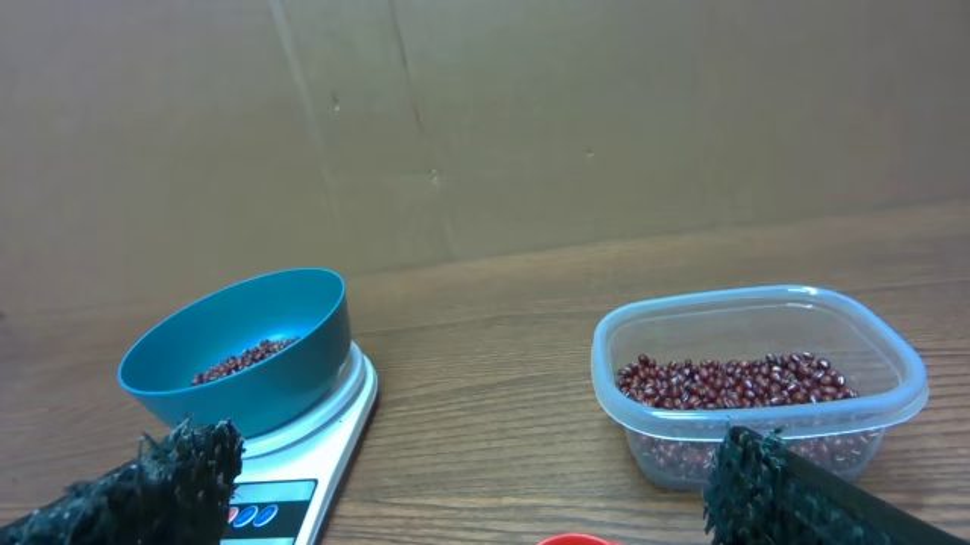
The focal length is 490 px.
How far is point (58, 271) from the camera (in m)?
0.768
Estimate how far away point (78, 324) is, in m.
0.738
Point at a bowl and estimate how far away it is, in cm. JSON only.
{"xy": [288, 303], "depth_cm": 44.9}
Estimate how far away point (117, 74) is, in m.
0.615
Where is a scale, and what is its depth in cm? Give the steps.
Position in the image: (297, 456)
Edges: (264, 433), (346, 469)
Size in the image = √((346 - 264)² + (469 - 433)²) = 90 px
True size ≈ 6.4 cm
Distance from the camera = focal length × true size / size in the image = 490 × 6.4 / 90 = 34.8 cm
